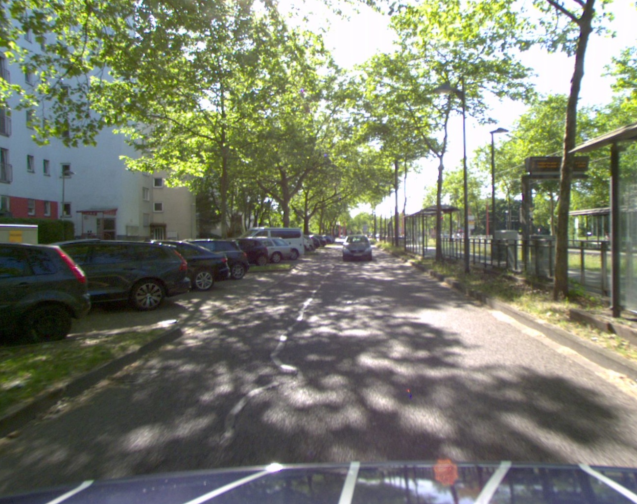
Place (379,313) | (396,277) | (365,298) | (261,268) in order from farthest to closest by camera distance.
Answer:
1. (261,268)
2. (396,277)
3. (365,298)
4. (379,313)

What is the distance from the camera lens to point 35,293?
6.56m

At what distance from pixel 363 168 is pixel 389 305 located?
3192cm

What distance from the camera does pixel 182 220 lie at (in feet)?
171

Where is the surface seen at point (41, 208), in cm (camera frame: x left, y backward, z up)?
(1799, -3093, 288)

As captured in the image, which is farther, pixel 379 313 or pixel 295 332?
pixel 379 313

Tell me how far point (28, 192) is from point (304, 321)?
1088 inches

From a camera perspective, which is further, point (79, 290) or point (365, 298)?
point (365, 298)

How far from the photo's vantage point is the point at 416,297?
11391 mm

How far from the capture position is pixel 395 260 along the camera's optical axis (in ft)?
84.8

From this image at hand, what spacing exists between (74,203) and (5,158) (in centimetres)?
569

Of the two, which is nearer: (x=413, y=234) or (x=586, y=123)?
(x=413, y=234)

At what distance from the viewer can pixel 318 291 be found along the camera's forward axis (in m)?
13.2

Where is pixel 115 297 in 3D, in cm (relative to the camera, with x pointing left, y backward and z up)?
(396, -921, -89)

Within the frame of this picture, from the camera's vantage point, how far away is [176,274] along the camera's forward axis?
9930 mm

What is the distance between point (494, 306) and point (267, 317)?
15.2 ft

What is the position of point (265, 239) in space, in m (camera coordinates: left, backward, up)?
(2.85, -25.02, 0.70)

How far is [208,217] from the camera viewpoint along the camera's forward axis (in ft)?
215

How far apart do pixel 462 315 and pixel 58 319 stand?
22.6 feet

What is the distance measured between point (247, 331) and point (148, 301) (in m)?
2.71

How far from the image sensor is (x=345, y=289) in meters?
13.6

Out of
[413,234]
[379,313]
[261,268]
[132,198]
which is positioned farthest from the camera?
[132,198]

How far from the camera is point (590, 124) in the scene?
96.9 feet
